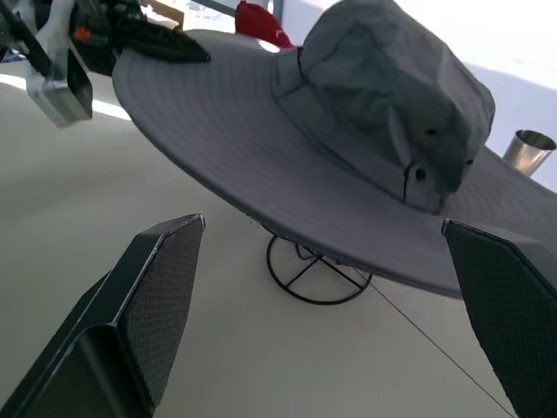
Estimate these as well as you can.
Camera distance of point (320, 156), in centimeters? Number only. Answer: 22.3
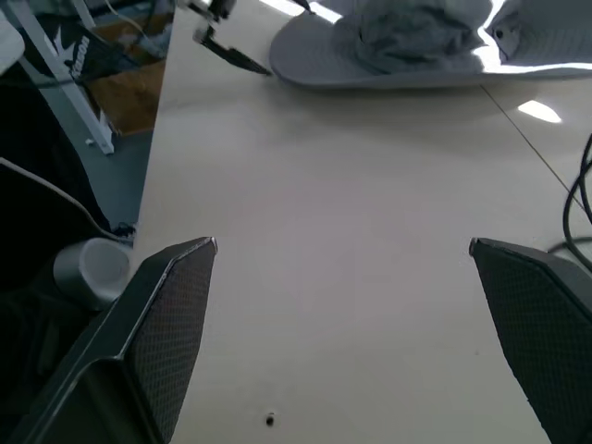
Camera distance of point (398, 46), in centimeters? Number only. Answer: 39.4
